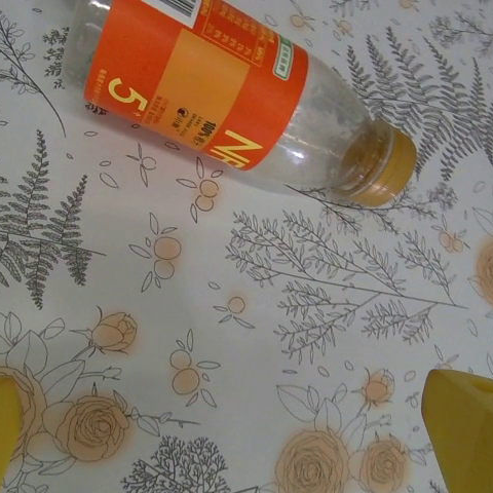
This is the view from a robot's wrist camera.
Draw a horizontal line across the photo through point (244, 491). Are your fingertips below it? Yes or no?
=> No.
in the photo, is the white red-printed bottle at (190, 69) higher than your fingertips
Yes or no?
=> Yes.
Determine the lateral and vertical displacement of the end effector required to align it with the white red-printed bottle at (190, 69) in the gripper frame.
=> Left: 0.4 inches; up: 2.6 inches.
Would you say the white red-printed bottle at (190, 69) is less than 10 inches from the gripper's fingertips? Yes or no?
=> Yes.
